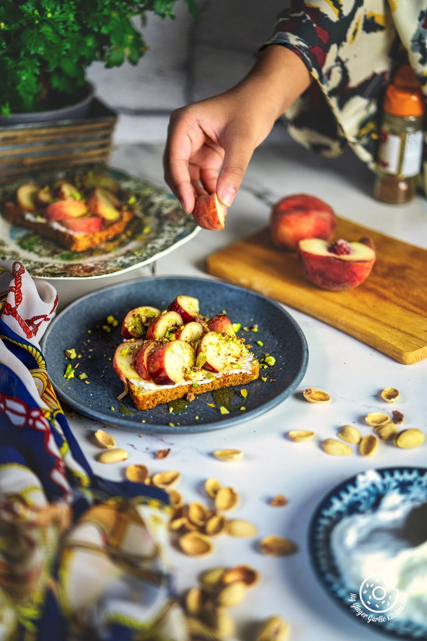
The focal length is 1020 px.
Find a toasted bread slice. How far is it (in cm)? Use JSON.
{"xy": [188, 387], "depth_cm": 85.4}
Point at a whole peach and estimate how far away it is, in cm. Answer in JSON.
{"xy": [301, 220], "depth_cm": 105.1}
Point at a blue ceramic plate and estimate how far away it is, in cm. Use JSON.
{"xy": [160, 294], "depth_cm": 98.2}
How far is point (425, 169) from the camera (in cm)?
117.9
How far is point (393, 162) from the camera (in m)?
1.159
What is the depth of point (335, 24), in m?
1.057
